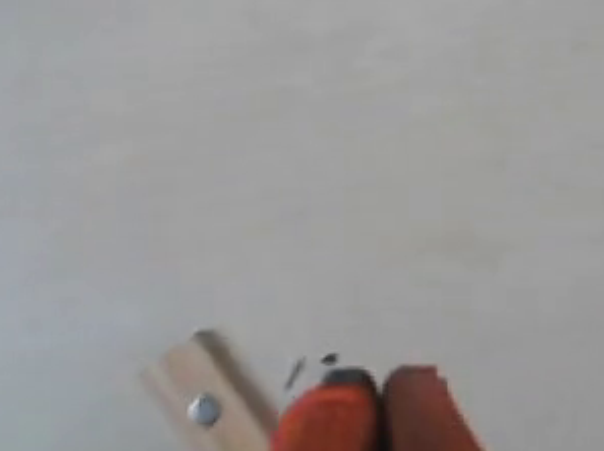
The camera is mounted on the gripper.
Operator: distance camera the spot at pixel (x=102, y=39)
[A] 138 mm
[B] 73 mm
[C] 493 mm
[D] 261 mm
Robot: D
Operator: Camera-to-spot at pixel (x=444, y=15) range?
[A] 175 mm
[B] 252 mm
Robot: B
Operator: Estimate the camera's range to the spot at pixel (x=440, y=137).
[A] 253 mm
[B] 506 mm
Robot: A
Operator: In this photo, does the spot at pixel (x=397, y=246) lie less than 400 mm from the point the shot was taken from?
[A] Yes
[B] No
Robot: A
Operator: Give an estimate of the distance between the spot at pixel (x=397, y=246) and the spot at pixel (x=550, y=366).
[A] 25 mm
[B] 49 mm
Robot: B
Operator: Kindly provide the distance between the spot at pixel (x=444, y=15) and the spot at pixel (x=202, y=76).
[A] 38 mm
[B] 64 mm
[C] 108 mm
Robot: B
